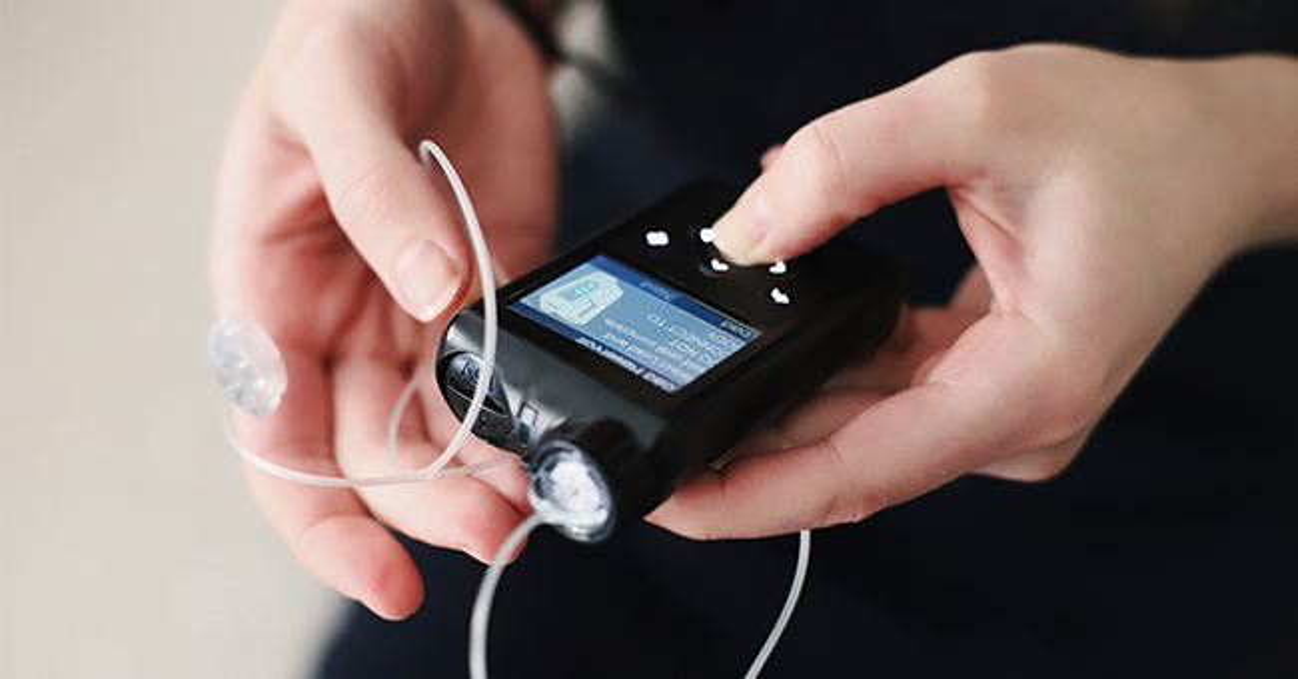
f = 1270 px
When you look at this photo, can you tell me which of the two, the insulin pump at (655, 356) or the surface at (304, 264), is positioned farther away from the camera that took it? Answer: the surface at (304, 264)
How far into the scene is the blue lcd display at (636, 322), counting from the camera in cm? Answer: 23.4 cm
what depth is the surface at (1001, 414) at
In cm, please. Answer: 23.2 cm
